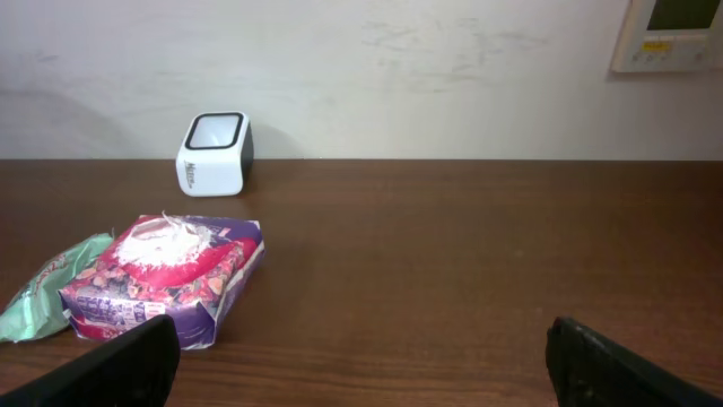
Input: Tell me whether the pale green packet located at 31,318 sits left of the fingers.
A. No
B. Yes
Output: B. Yes
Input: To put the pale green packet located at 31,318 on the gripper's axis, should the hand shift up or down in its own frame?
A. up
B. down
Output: B. down
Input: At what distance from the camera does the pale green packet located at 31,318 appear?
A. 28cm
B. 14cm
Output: A. 28cm
